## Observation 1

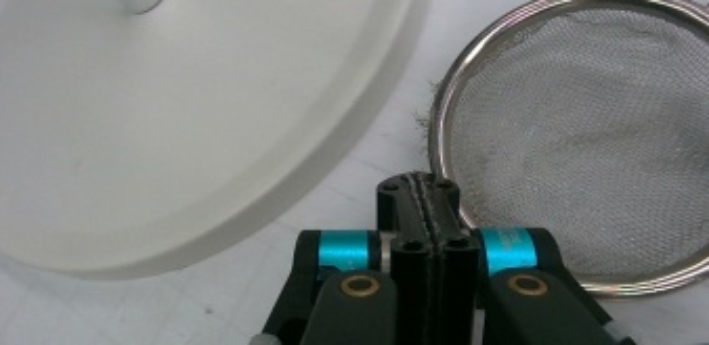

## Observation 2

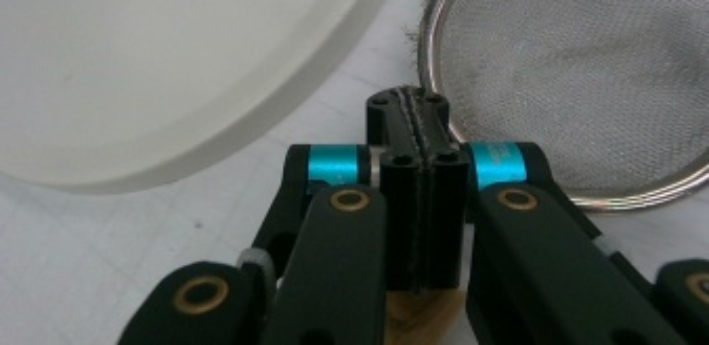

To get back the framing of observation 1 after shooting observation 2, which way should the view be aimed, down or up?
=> Up
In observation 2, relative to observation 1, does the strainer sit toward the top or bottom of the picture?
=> Top
